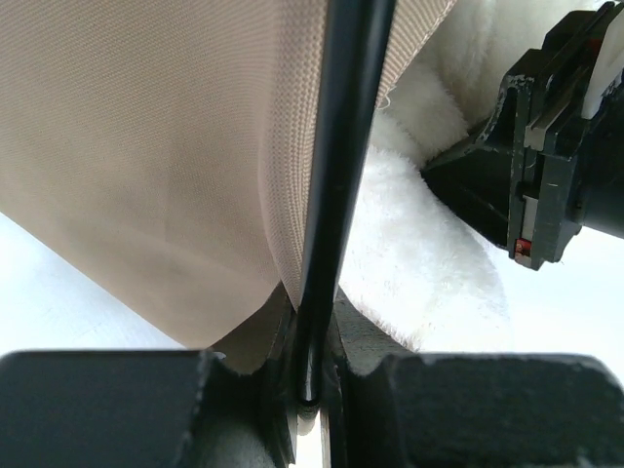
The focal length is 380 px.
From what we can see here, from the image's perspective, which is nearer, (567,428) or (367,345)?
(567,428)

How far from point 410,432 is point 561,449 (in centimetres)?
1.1

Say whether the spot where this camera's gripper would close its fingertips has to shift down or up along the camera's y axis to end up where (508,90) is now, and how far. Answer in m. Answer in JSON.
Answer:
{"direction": "up", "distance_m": 0.073}

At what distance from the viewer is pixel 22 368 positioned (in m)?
0.032

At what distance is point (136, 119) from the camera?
0.145 metres

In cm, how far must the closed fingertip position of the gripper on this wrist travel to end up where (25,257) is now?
22.8

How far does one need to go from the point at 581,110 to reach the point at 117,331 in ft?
0.962

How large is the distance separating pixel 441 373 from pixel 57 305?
302mm

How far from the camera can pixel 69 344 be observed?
26.4 cm

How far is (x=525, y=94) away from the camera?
13.6 cm

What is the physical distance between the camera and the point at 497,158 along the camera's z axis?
0.178 m

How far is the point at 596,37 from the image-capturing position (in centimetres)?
14.0

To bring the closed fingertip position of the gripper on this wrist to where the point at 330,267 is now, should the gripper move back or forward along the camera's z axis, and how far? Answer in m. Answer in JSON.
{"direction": "back", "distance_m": 0.060}

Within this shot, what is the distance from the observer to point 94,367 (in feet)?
0.106

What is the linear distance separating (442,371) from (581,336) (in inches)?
15.93

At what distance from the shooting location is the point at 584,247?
0.358 meters

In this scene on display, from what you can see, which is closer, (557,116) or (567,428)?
(567,428)

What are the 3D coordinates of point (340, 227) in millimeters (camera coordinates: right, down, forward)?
(6, -3, 82)

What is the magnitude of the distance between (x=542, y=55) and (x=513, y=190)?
52mm

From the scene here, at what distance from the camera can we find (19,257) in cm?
26.1

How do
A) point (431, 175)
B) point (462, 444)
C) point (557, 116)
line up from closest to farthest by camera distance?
point (462, 444) → point (557, 116) → point (431, 175)

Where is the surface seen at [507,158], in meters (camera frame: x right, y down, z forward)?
(0.089, -0.037, 0.174)

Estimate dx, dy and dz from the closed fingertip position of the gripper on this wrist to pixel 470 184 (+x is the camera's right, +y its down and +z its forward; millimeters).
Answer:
(84, -46, 52)

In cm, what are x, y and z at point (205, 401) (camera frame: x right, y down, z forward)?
(-0.9, 1.4, 3.2)

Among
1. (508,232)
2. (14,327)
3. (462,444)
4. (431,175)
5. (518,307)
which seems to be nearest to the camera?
(462,444)

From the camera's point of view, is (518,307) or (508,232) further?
(518,307)

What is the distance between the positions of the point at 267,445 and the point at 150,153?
0.129 m
